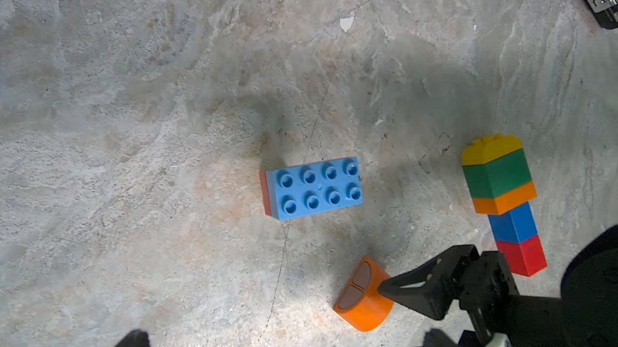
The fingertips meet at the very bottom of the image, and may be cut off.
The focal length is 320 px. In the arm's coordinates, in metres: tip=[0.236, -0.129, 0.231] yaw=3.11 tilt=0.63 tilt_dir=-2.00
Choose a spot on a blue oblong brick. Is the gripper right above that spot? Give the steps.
Blue oblong brick: pixel (310, 188)
Going straight down, the gripper lands at: (222, 242)
Error right in the image ≈ 0.049 m
Error up in the image ≈ 0.046 m
Image right, in the arm's axes = (cos(yaw), sin(yaw)) = (cos(3.11), sin(3.11)) = (-1.000, 0.032)
Image up, in the arm's axes = (-sin(yaw), cos(yaw)) = (-0.032, -1.000)
Move = error right × image right + error up × image up = 0.049 × (-1.000, 0.032) + 0.046 × (-0.032, -1.000) = (-0.050, -0.044) m
Target = tip + move = (0.236, -0.129) + (-0.050, -0.044) = (0.186, -0.173) m
Length of the move = √((-0.050)² + (-0.044)²) = 0.067 m
Lined up (within 0.02 m)? 0.067 ≥ 0.02, so no
